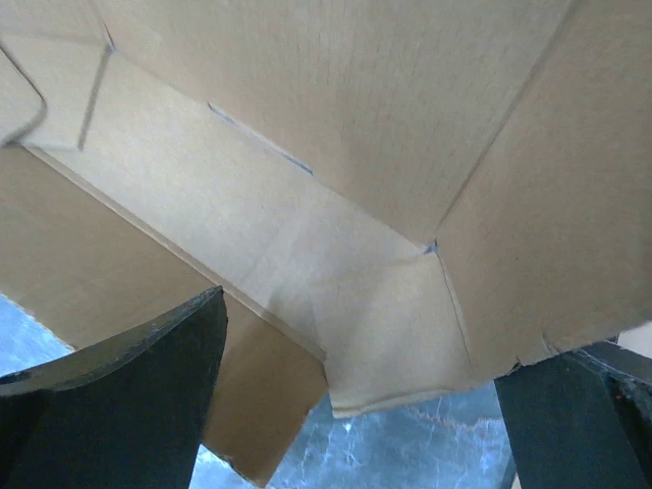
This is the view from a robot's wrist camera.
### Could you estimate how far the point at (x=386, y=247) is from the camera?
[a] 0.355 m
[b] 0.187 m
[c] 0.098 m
b

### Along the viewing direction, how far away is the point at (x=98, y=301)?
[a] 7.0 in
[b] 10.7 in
a

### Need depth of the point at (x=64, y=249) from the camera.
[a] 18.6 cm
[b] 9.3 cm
a

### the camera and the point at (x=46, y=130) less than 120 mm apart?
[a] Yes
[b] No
b

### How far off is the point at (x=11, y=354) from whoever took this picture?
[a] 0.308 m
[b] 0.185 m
b

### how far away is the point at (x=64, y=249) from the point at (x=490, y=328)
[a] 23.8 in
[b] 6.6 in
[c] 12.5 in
b

